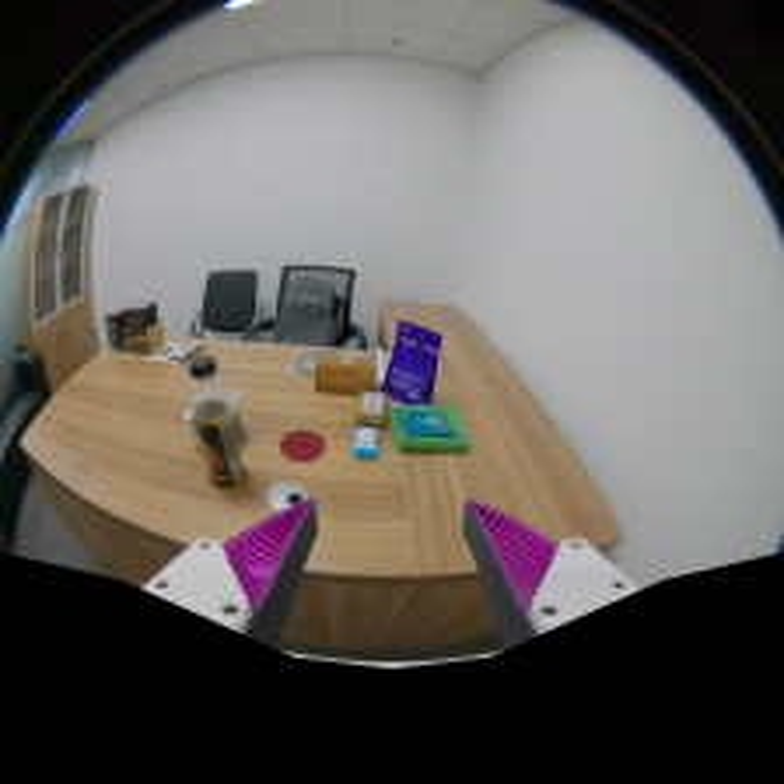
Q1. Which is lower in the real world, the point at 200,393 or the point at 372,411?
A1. point at 372,411

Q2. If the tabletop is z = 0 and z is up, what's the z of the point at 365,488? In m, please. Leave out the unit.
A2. 0.000

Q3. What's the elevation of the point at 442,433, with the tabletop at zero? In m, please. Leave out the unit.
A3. 0.035

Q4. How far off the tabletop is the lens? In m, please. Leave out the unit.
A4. 0.419

